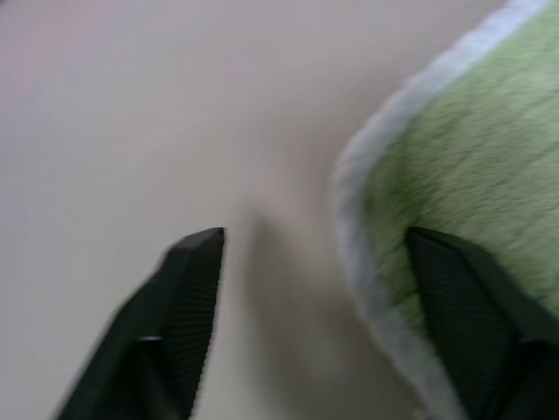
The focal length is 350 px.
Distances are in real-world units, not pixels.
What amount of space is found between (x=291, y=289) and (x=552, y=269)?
2.66 inches

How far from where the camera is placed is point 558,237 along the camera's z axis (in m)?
0.085

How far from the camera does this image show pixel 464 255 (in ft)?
0.238

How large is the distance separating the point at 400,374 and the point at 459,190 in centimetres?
5.1

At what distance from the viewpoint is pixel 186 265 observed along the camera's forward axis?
0.239ft

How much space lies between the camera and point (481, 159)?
9.6cm

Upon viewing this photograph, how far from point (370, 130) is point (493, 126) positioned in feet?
0.113

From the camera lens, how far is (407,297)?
0.091 m

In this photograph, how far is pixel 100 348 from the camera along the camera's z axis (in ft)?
0.200

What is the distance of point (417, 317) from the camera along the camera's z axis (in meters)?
0.088

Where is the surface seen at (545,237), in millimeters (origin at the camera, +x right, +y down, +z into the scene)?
(67, 7, 86)

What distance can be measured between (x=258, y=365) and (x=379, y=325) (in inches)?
1.40

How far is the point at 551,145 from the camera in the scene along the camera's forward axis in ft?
0.302

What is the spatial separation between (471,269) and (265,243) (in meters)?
0.061

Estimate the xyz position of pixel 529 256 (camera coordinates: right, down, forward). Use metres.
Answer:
(0.063, 0.012, 0.086)

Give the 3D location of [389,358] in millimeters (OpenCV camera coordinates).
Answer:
(28, 37, 86)

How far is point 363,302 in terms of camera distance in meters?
0.094

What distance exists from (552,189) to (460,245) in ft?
0.119
